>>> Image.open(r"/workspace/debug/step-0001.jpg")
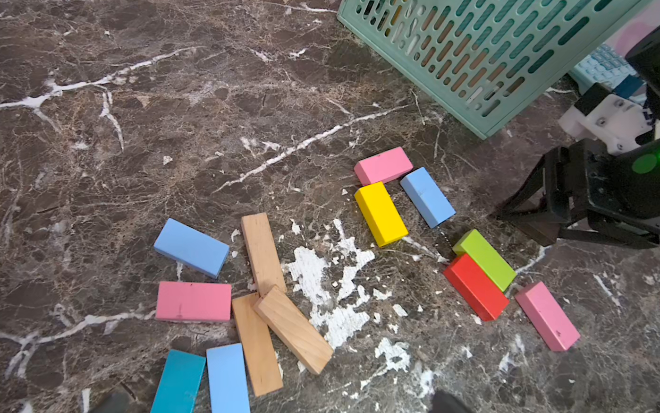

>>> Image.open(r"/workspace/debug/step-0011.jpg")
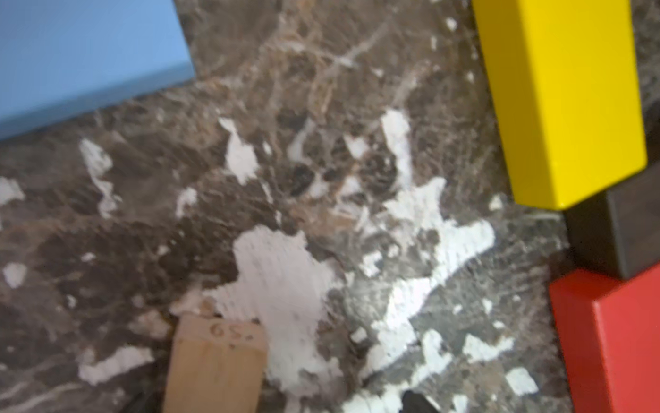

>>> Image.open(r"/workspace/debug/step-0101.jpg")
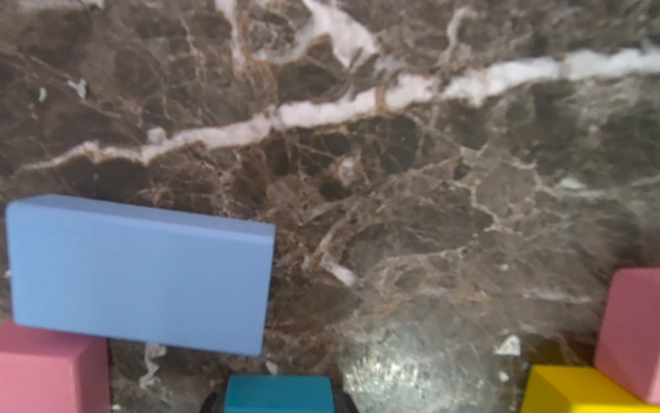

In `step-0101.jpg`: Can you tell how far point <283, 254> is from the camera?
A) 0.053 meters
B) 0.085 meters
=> B
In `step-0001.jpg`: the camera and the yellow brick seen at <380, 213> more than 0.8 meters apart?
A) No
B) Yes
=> A
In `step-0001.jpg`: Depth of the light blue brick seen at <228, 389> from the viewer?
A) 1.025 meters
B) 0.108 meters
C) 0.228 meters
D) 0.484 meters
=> C
